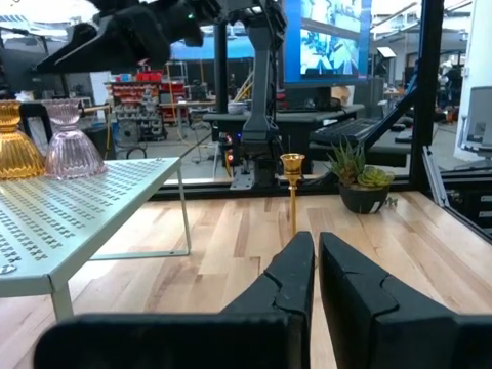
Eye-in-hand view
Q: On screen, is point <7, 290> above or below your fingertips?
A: Below
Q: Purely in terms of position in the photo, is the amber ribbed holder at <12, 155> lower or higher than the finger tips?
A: Higher
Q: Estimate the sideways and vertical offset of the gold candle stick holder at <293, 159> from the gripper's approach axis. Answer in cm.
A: Left 0.2 centimetres; down 5.1 centimetres
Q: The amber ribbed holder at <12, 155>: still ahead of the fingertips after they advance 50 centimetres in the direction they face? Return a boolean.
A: False
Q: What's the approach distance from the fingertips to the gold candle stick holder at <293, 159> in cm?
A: Approximately 29.7 centimetres
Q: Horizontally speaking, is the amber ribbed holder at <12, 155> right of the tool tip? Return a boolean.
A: False
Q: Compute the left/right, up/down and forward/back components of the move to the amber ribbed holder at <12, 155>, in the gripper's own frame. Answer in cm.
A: Left 32.1 centimetres; down 3.8 centimetres; forward 26.6 centimetres
